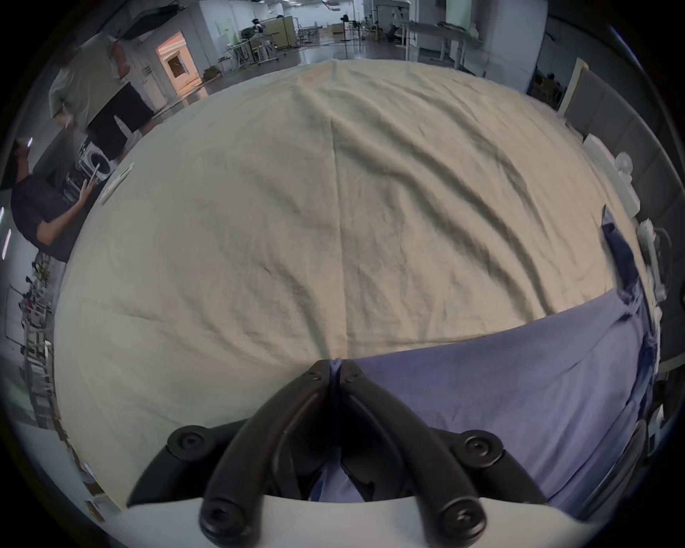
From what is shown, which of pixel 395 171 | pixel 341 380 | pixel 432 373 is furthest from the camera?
pixel 395 171

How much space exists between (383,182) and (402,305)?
10.3 cm

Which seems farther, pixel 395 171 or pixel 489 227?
pixel 395 171

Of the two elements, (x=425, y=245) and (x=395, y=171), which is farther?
(x=395, y=171)

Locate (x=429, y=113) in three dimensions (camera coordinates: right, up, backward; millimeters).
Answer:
(120, 224, -206)

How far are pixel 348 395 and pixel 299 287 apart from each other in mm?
74

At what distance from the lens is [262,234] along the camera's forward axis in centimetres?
14.6

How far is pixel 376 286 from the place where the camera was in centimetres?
12.5

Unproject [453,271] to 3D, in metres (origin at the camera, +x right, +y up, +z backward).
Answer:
(0.075, 0.002, -0.125)

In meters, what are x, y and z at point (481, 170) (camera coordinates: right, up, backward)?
(0.144, 0.109, -0.160)

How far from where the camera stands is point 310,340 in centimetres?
11.5

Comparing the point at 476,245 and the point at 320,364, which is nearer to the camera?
the point at 320,364

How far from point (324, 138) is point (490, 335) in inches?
9.33

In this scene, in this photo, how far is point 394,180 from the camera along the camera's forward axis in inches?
6.15

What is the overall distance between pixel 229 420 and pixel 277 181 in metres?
0.194

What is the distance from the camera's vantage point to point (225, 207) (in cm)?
16.1

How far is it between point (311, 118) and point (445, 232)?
21.9 cm

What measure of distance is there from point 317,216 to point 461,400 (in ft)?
0.529

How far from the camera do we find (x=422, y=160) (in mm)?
165

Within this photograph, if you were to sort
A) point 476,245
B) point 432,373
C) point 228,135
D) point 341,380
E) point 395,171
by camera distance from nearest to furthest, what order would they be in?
point 341,380 → point 432,373 → point 476,245 → point 395,171 → point 228,135

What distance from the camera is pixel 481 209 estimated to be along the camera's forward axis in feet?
0.462

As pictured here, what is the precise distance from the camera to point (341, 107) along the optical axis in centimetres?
21.8

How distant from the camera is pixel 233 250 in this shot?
0.468ft
